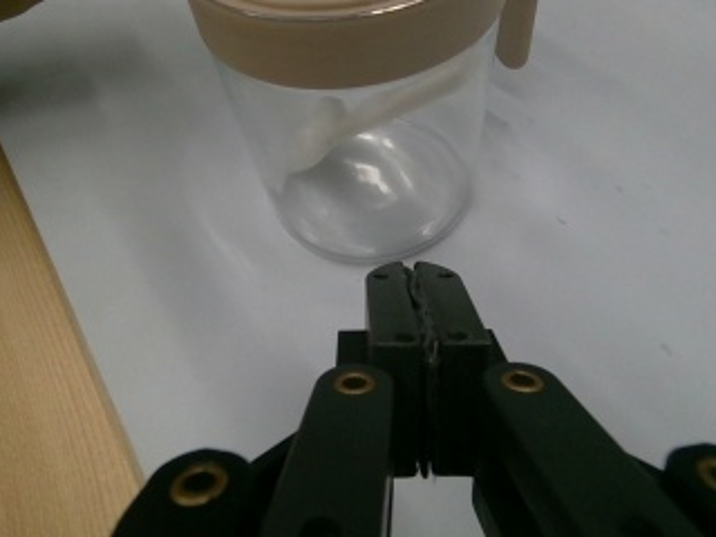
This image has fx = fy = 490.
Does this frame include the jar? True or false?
True
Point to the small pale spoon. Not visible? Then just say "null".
column 361, row 110
